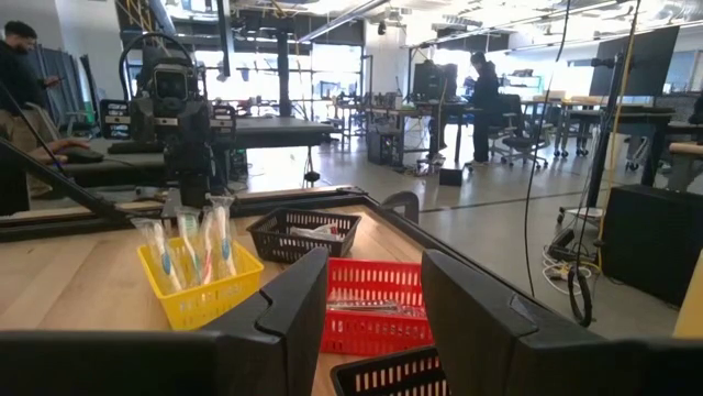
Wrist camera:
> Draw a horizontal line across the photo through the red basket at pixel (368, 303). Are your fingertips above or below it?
The fingertips appear above the red basket at pixel (368, 303) in the photo.
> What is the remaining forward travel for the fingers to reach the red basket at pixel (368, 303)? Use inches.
The red basket at pixel (368, 303) is 10.3 inches ahead.
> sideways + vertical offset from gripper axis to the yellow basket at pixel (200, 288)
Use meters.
In the gripper's own frame, pointing the fingers straight at the yellow basket at pixel (200, 288) calls for a shift of 0.166 meters left and 0.162 meters down.
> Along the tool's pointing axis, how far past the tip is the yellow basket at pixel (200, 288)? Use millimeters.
221 millimeters ahead.
